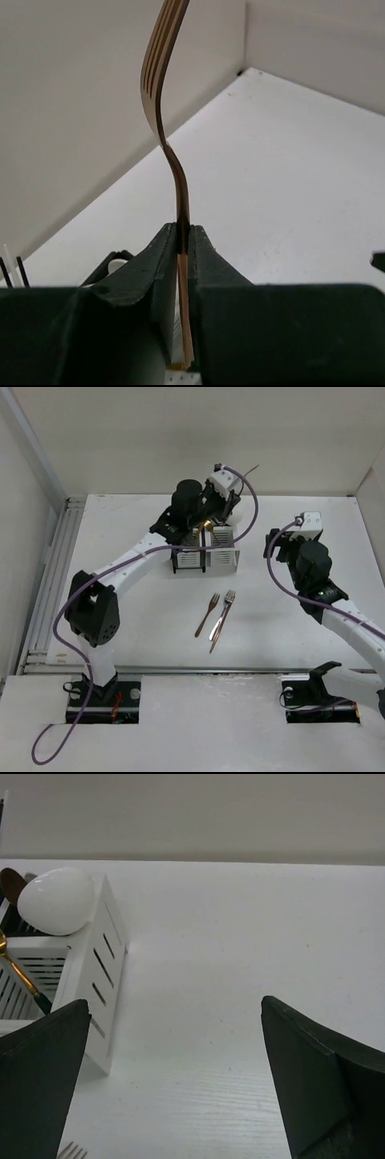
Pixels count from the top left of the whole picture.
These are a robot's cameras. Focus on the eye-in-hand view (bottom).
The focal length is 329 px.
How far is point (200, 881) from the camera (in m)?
0.529
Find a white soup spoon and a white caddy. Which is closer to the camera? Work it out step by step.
White soup spoon: pixel (56, 898), depth ≈ 25.0 cm
White caddy: pixel (97, 953), depth ≈ 33.3 cm
Comparison: 25.0 < 33.3
Closer to the camera: white soup spoon
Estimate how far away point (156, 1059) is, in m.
0.373
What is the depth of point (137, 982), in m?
0.430
